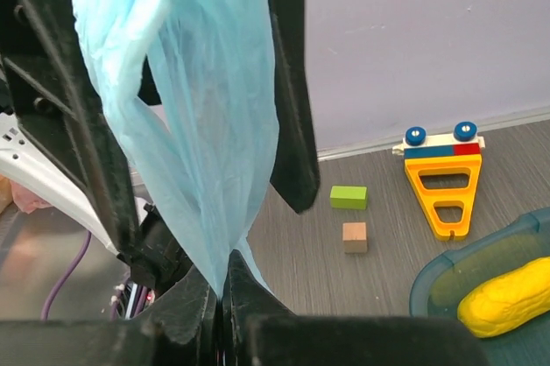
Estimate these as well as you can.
toward the plastic bag at pixel [203, 161], the camera-relative depth direction for the yellow fruit at pixel [524, 292]: closer
Considering only the image's vertical axis, the way the plastic bag at pixel [203, 161] lies from the yellow fruit at pixel [524, 292] is up.
Increasing the gripper's distance from the yellow fruit at pixel [524, 292] requires a lateral move to the left.
The yellow fruit at pixel [524, 292] sits, compared with the plastic bag at pixel [203, 161], to the right in the photo.
